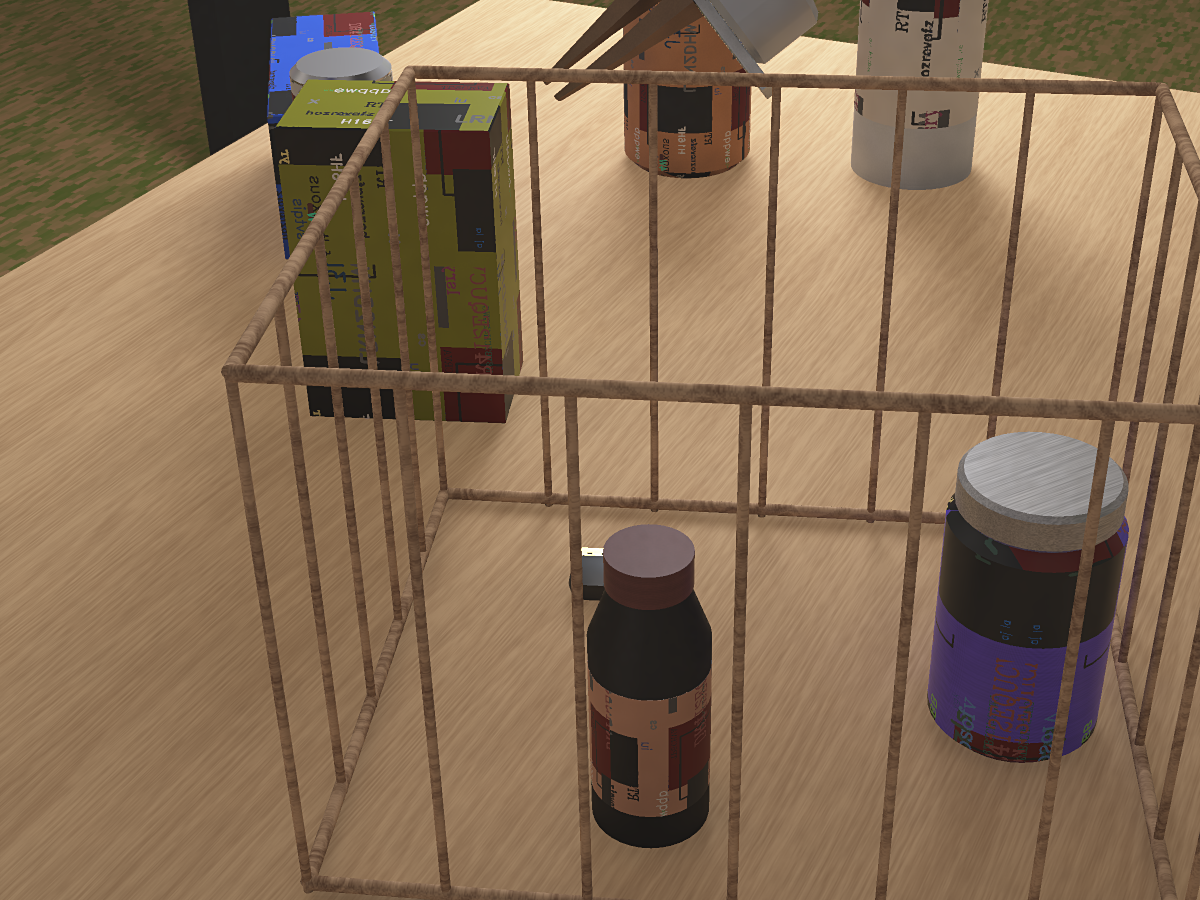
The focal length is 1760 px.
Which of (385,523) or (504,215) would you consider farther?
(504,215)

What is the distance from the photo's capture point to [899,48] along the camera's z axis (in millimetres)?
1043

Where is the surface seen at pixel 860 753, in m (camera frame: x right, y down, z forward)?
(0.097, 0.113, 0.655)

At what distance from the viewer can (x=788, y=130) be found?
1173mm

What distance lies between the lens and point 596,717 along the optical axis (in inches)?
23.55

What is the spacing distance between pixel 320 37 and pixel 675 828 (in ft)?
2.097

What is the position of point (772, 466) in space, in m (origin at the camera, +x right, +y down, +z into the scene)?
(0.081, 0.008, 0.823)

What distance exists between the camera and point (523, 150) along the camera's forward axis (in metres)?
1.153

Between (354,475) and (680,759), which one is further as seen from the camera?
(354,475)

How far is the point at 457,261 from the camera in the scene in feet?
2.676

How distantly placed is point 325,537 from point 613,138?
0.476 m

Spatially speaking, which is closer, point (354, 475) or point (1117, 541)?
point (1117, 541)

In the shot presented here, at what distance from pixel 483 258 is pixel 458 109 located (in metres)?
0.069

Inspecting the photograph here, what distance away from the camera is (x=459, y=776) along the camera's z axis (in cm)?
64.9

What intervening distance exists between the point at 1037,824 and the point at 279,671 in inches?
10.74

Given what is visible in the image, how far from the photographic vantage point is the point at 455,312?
2.723 ft

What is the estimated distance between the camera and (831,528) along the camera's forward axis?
78.0 cm
